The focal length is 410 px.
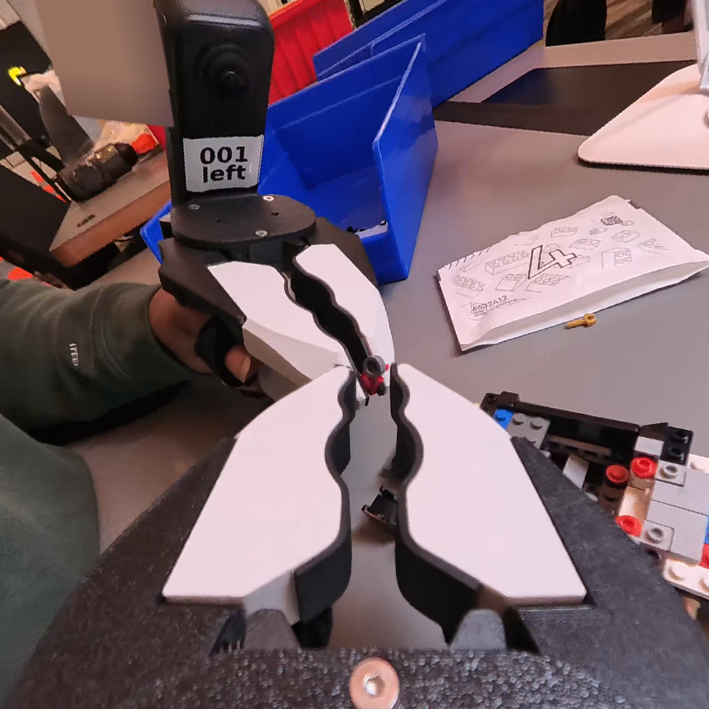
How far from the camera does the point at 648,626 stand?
0.05 m

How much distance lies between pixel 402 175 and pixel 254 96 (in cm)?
15.5

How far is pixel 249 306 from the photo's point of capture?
0.17 m

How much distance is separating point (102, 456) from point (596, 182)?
0.45 meters

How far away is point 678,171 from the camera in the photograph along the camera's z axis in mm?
295

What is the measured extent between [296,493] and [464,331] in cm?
20.3

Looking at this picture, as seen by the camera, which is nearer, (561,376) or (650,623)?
(650,623)

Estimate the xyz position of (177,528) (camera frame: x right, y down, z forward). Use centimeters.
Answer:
(-3.2, 3.2, 7.3)

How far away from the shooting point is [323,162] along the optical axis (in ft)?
1.85

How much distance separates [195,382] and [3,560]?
6.69 inches

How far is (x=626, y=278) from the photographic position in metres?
0.23

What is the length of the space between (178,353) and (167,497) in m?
0.21

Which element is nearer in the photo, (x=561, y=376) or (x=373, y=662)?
(x=373, y=662)

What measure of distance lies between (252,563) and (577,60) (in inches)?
26.18

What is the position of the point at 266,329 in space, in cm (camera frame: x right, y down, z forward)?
(-3.3, -0.8, 16.2)

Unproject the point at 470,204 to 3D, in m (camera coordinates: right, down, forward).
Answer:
(0.106, -0.132, 0.385)

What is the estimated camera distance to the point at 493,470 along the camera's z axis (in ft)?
0.27

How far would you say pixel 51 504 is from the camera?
0.26 meters

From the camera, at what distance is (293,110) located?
20.86 inches

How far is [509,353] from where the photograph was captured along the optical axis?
23.9 centimetres
